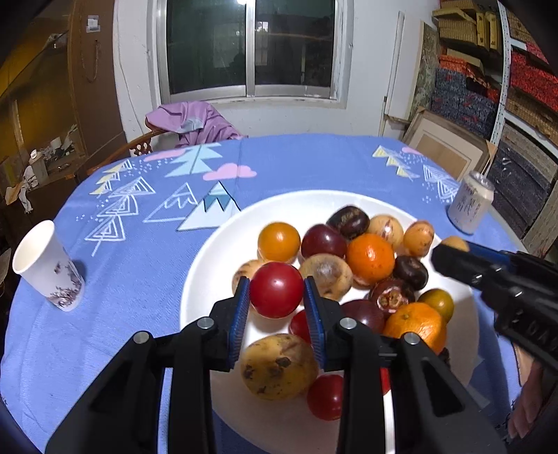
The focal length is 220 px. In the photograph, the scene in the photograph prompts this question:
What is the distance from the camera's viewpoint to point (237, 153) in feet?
1.279

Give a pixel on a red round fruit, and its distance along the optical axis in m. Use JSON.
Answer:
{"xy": [276, 290], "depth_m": 0.108}

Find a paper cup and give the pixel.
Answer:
(45, 269)

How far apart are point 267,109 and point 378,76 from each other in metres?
0.759

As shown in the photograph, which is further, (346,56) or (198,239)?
(346,56)

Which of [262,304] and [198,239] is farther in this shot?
[198,239]

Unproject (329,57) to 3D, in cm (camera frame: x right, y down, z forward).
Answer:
(34.0, -109.8, 100.1)

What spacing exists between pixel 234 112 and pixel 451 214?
1.189 metres

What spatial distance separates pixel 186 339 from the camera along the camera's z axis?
6.6 cm

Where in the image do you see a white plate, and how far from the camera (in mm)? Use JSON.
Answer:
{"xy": [216, 251], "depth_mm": 178}

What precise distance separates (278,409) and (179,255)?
0.581 feet

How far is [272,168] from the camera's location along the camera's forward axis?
1.166 ft

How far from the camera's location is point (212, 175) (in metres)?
0.337

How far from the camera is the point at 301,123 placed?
3.896 ft

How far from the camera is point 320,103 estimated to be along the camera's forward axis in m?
1.137

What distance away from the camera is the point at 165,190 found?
12.12 inches

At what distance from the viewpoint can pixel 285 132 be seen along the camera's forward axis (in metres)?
1.218

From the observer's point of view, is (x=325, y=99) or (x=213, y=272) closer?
(x=213, y=272)

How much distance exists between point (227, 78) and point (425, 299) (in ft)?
4.619

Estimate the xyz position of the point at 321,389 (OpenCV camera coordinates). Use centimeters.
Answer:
(2.6, 9.1, 9.6)

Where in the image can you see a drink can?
(471,203)
